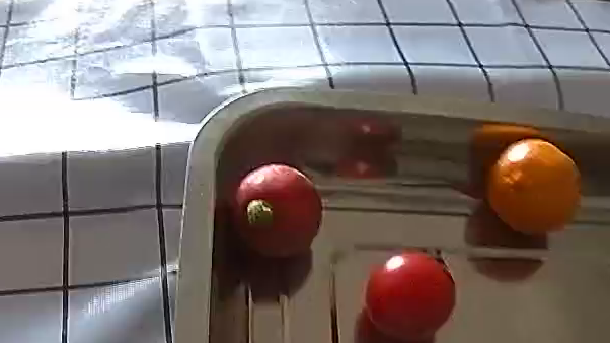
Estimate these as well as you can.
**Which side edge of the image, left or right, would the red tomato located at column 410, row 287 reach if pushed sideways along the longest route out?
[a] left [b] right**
a

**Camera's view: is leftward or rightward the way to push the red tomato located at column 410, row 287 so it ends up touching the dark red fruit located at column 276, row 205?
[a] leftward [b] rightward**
a

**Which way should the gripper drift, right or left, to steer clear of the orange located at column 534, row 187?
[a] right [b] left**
b

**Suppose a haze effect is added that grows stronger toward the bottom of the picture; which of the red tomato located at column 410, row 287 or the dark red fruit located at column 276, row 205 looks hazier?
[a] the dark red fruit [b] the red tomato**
b

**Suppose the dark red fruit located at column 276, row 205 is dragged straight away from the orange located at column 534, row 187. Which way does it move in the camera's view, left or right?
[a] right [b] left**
b

